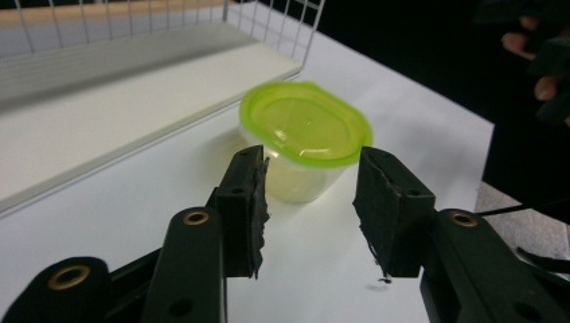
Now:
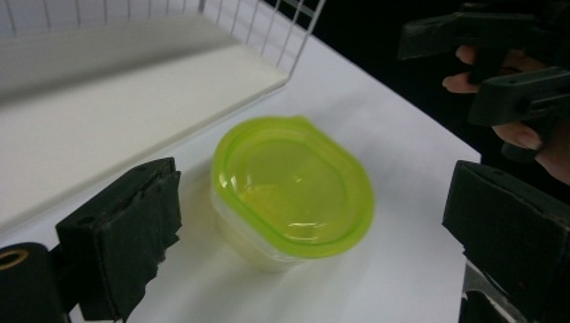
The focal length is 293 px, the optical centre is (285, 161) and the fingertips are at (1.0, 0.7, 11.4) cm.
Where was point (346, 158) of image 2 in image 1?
[347, 109]
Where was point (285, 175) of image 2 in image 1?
[298, 120]
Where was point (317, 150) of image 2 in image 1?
[323, 104]
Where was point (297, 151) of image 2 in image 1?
[307, 105]
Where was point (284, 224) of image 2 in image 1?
[299, 149]
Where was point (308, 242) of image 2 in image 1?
[323, 159]
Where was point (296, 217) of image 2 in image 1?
[308, 145]
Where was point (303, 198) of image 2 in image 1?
[313, 134]
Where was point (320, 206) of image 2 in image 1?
[328, 139]
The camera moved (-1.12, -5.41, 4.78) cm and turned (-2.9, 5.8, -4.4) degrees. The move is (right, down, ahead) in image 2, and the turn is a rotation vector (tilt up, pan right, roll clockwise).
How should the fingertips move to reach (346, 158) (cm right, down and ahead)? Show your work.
In image 1: (347, 109)
Lens distortion: small
Corrected for the turn = (347, 109) rotated by (2.9, -5.8, 4.4) degrees = (321, 98)
Disparity in y = 98 - 158 = -60 px
Pixels from centre = 98 - 161 = -63 px
Depth = (focal length * move down - pixels from centre * move ahead) / disparity = (293 * (-5.41) - (-63) * 4.78) / (-60) = (-1585.13 - (-301.14)) / (-60) = -1283.99 / (-60) = 21.4 cm
Right of the camera = (x - centre x) * depth / focal length = (346 - 285) * 21.4 / 293 = 4.5 cm
Down from the camera = (y - centre y) * depth / focal length = (158 - 161) * 21.4 / 293 = -0.2 cm
From the fingertips = (right, down, depth) - fingertips = (4.5, -0.2, 21.4) - (1.0, 0.7, 11.4) = (3.5, -0.9, 10.0) cm
Between the fingers? no
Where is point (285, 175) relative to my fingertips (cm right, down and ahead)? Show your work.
In image 1: (298, 120)
Lens distortion: small
Corrected for the turn = (298, 120) rotated by (2.9, -5.8, 4.4) degrees = (272, 105)
Disparity in y = 105 - 175 = -70 px
Pixels from centre = 105 - 161 = -56 px
Depth = (focal length * move down - pixels from centre * move ahead) / disparity = (293 * (-5.41) - (-56) * 4.78) / (-70) = (-1585.13 - (-267.68)) / (-70) = -1317.45 / (-70) = 18.8 cm
Right of the camera = (x - centre x) * depth / focal length = (285 - 285) * 18.8 / 293 = 0.0 cm
Down from the camera = (y - centre y) * depth / focal length = (175 - 161) * 18.8 / 293 = 0.9 cm
From the fingertips = (right, down, depth) - fingertips = (0.0, 0.9, 18.8) - (1.0, 0.7, 11.4) = (-1.0, 0.2, 7.4) cm
Between the fingers? no
